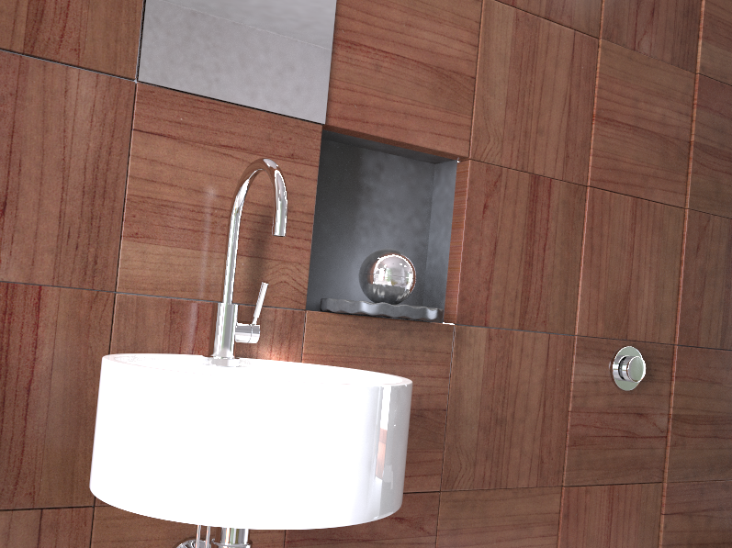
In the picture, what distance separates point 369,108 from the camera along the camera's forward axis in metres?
1.45

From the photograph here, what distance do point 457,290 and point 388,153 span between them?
30cm

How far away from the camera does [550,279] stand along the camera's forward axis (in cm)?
167

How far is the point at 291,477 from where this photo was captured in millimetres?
915

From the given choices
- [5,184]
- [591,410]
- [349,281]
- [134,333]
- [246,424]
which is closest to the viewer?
[246,424]

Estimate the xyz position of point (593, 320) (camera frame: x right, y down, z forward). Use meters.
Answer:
(0.49, 0.10, 1.72)

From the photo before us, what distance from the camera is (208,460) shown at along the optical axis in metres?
0.91

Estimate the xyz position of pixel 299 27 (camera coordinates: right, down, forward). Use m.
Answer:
(-0.11, -0.41, 1.37)

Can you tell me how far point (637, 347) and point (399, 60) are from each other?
84 centimetres

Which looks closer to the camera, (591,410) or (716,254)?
(591,410)

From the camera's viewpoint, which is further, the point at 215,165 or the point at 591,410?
the point at 591,410

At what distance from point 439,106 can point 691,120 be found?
0.72 m

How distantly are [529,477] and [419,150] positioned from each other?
2.28 feet

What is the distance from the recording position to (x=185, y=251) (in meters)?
1.28

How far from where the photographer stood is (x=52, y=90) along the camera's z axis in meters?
1.18

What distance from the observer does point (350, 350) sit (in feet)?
4.68

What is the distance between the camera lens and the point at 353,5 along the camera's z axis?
4.71ft

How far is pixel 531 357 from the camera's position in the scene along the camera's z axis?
64.5 inches

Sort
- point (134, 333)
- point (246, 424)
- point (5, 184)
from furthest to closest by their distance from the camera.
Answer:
point (134, 333) → point (5, 184) → point (246, 424)

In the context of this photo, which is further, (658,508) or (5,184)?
(658,508)

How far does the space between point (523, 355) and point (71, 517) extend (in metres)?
0.89

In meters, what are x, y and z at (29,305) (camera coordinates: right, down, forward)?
(-0.47, 0.04, 1.16)

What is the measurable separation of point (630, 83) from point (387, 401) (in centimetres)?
112
